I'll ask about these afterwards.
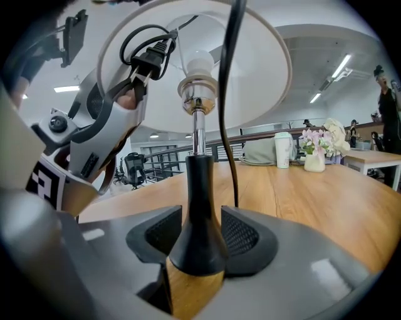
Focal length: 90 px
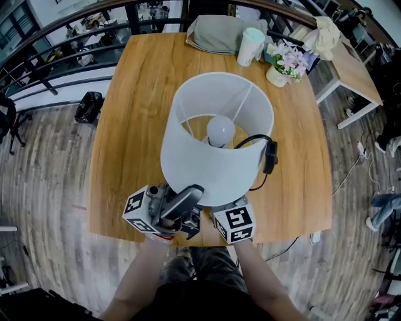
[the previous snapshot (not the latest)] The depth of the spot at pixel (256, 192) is 0.256 meters.
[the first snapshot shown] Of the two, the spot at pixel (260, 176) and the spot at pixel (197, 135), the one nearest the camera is the spot at pixel (197, 135).
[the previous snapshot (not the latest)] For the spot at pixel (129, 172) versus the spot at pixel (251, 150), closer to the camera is the spot at pixel (251, 150).
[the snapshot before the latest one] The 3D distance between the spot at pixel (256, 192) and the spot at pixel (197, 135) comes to 0.264 meters.
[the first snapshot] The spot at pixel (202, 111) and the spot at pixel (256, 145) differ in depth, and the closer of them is the spot at pixel (202, 111).
